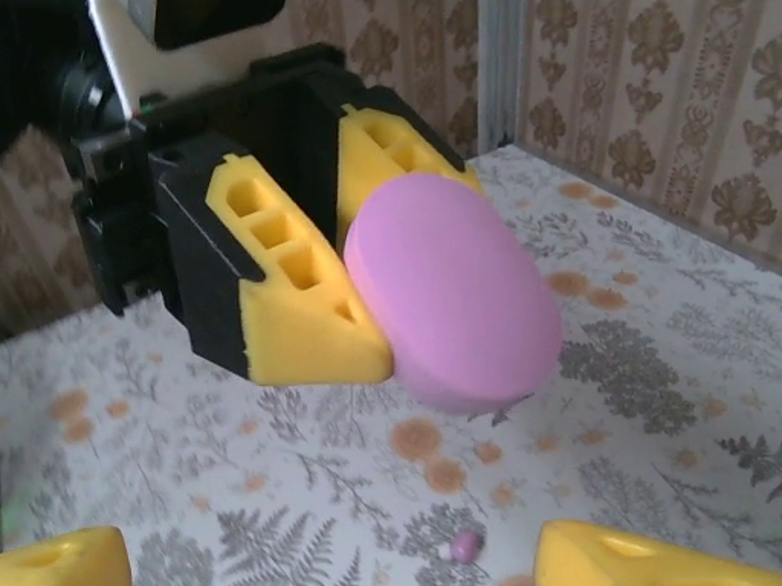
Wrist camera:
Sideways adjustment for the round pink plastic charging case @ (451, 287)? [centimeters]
2.7 cm right

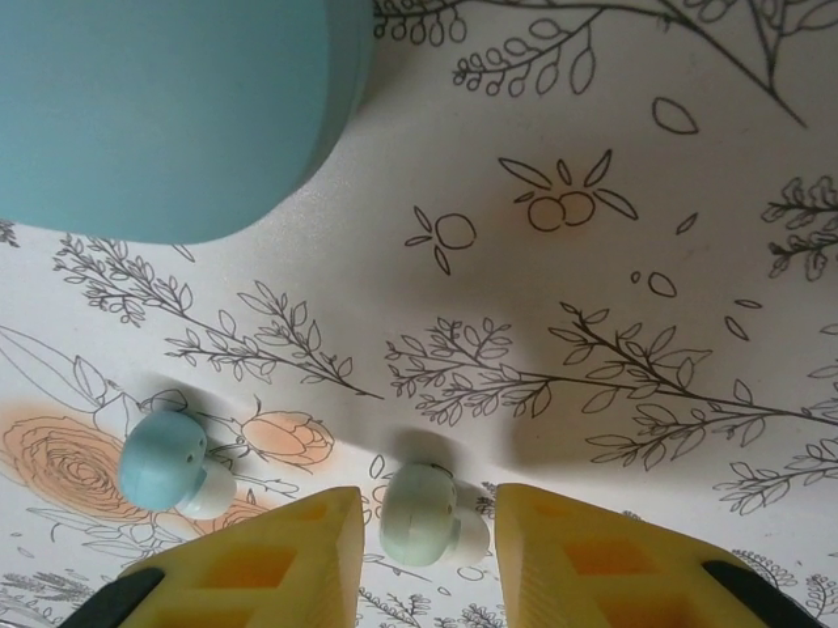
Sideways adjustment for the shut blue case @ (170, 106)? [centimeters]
2.3 cm left

